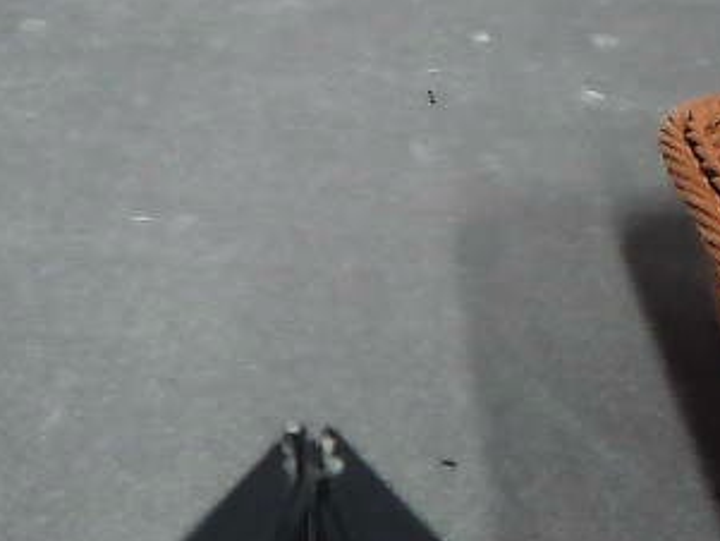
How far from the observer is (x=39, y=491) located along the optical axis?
0.288m

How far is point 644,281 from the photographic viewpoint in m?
0.389

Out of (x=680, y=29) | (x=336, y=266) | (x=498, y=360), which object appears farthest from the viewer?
(x=680, y=29)

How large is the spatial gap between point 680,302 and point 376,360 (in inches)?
4.40

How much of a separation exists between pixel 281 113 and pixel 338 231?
0.334 feet

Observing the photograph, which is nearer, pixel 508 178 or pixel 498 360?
pixel 498 360

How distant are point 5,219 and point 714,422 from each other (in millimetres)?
256

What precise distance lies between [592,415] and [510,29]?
0.311 metres

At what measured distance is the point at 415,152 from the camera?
18.19 inches

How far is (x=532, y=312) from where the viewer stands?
0.369 metres

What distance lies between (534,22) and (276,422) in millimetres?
355

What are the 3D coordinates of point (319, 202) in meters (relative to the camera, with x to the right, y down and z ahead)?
(-0.016, -0.027, 0.423)

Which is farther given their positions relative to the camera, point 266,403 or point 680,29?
point 680,29

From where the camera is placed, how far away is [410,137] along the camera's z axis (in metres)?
0.473

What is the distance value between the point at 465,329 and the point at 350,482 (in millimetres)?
246

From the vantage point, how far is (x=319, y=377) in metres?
0.334

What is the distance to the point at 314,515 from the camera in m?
0.112

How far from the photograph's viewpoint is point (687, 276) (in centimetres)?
39.2

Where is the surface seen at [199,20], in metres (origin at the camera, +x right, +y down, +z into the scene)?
(-0.086, -0.135, 0.579)

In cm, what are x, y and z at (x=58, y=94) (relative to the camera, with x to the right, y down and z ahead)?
(-13.9, -8.1, 49.3)

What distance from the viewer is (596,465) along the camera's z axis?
1.016 ft

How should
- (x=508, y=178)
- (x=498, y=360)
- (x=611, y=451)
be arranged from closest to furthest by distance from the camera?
(x=611, y=451)
(x=498, y=360)
(x=508, y=178)
